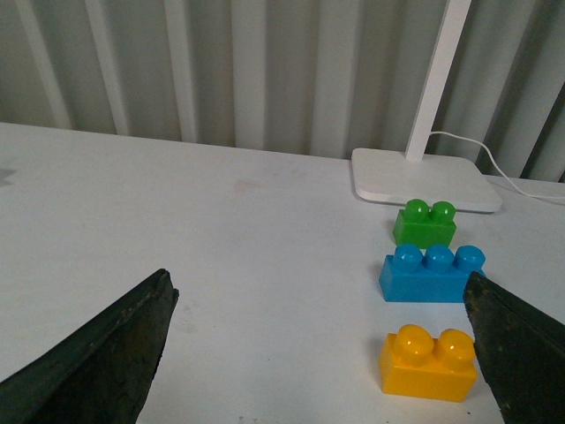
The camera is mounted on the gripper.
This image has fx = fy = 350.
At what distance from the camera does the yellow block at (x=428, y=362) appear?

25.7cm, roughly.

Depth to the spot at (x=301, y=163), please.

63.5cm or so.

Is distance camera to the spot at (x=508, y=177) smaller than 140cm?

Yes

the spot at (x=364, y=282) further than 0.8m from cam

No

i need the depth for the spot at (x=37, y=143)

Somewhere near 66.3cm.

